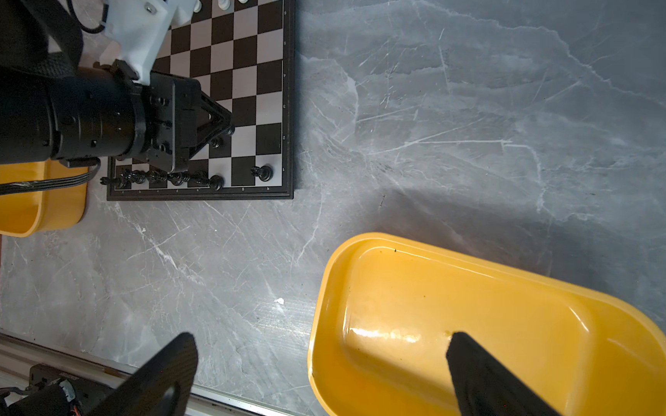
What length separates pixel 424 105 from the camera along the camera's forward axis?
0.28m

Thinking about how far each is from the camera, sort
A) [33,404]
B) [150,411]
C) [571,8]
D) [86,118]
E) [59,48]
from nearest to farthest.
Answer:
1. [150,411]
2. [59,48]
3. [86,118]
4. [571,8]
5. [33,404]

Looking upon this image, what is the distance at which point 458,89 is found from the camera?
0.895ft

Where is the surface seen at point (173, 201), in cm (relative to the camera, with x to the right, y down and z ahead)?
(-24.0, -0.9, 37.7)

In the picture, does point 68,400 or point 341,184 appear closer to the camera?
point 341,184

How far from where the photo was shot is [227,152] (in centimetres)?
32.6

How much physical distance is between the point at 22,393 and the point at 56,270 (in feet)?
0.75

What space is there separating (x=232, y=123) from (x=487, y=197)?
0.995 ft

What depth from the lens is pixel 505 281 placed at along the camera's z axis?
25.7cm

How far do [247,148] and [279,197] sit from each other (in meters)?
0.07

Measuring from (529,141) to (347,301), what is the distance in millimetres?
239

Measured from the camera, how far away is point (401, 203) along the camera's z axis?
28.8 cm

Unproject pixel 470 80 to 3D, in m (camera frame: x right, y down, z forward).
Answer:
(0.141, -0.124, 0.270)

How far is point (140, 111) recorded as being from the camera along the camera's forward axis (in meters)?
0.18

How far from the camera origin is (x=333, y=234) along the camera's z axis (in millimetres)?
309

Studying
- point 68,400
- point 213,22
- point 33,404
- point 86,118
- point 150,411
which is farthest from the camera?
point 68,400

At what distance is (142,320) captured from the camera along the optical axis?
392 millimetres

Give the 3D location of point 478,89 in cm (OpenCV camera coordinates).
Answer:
(14.8, -11.4, 26.8)

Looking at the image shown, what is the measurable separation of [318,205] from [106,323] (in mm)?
408

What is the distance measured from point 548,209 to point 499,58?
0.480 ft

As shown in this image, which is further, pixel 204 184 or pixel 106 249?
pixel 106 249

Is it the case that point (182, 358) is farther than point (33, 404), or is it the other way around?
point (33, 404)

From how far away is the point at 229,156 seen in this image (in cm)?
32.5
